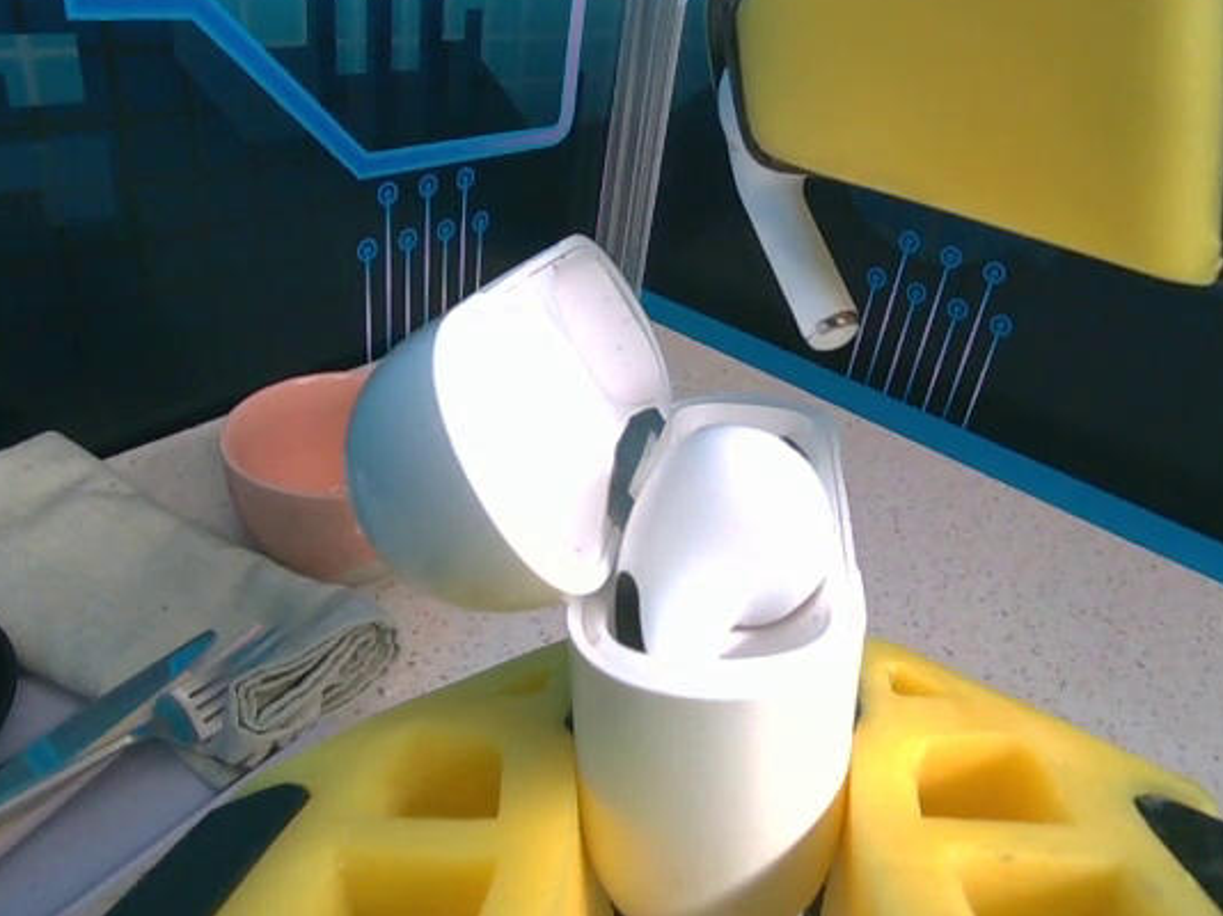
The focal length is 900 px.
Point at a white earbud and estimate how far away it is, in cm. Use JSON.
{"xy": [729, 546], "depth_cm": 6.0}
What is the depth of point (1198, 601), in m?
0.579
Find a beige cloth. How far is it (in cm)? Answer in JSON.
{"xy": [97, 580], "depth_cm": 41.0}
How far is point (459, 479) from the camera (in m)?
0.052
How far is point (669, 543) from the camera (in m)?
0.061
